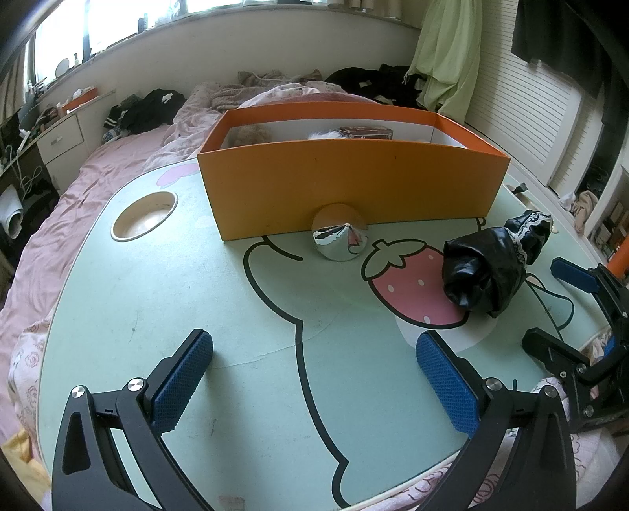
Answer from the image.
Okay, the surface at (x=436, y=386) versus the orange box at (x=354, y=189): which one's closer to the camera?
The surface at (x=436, y=386).
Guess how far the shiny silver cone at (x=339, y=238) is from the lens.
14.5 cm.
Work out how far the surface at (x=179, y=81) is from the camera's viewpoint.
75.5 cm.
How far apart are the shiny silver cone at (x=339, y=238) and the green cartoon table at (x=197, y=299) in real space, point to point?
9.5 cm.
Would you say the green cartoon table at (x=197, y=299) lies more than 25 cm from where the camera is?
No.
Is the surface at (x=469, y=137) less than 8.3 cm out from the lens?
No.
